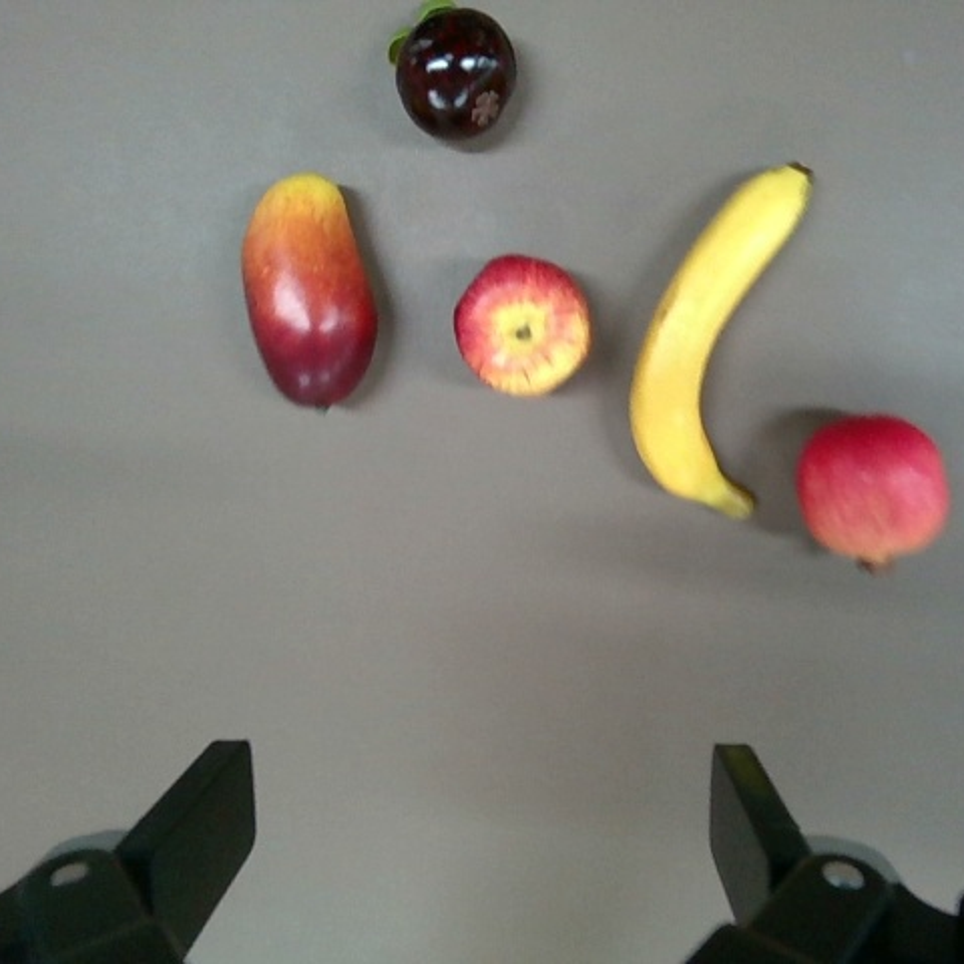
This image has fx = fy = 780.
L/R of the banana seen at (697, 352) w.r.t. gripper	right
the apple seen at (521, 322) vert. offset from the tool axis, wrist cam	up 13 cm
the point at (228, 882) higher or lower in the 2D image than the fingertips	lower
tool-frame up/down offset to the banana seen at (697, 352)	up 11 cm
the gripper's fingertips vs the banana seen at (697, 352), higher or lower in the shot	lower
